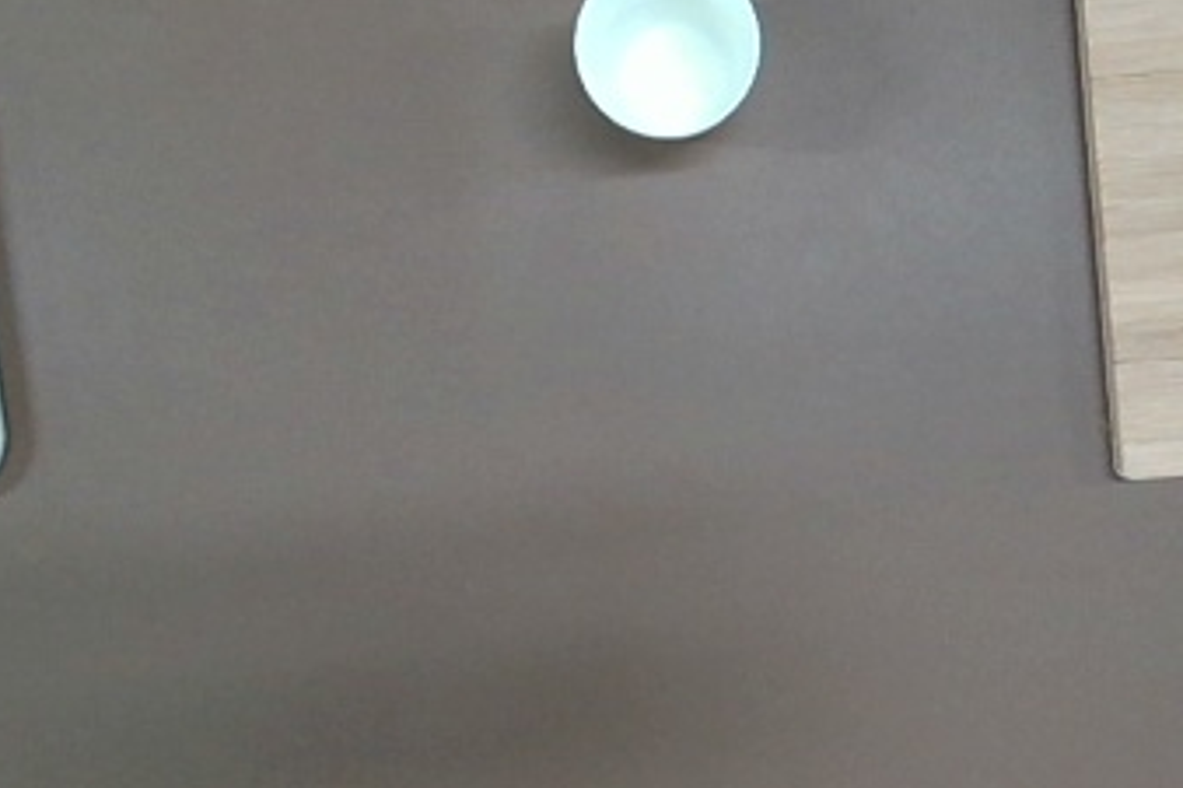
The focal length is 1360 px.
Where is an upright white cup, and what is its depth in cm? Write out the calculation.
Position in the image: (670, 47)
Endpoints: (572, 47), (761, 47)
Span in the image = 761 - 572 = 189 px
Real span ≈ 8.1 cm
Depth = focal length · real span / span in the image = 1360 · 8.1 / 189 = 58.3 cm
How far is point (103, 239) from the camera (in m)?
0.642
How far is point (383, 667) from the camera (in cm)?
64.9
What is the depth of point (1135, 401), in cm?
62.8
